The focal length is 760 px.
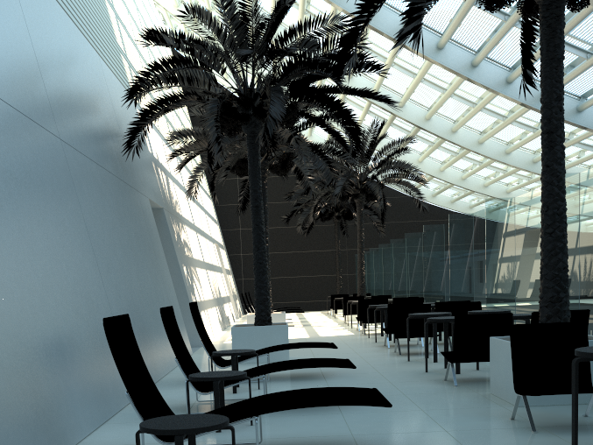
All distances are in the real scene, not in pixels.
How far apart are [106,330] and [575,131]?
67.1 feet

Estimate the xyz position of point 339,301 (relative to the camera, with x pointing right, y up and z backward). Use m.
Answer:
(1.75, -3.20, -31.16)

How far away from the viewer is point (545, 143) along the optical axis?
836 centimetres

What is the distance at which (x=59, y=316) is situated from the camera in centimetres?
720

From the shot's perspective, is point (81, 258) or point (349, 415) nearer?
point (349, 415)

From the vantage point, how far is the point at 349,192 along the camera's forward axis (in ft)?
89.7

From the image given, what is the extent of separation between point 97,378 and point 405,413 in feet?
10.6

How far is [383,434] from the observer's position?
6.42 metres

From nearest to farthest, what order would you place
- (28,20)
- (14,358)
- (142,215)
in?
(14,358) < (28,20) < (142,215)

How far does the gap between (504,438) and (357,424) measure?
143cm

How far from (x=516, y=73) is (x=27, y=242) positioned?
15121mm

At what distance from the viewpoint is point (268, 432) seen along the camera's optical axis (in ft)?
22.1

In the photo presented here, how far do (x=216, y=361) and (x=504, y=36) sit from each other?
10979 mm

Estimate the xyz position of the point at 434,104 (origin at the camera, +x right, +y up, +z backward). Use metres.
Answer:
(4.24, 3.50, -24.82)

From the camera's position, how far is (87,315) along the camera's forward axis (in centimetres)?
823

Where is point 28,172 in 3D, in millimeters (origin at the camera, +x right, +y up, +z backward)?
(-2653, 485, -7755)

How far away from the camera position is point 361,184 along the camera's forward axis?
27.4 m

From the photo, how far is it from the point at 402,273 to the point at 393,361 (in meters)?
12.3

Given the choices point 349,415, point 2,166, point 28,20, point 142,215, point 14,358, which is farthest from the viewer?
point 142,215

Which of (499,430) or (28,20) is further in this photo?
(28,20)

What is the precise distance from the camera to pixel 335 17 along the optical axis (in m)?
14.1

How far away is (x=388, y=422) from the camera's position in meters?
6.99

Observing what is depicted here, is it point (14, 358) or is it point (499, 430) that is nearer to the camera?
point (14, 358)
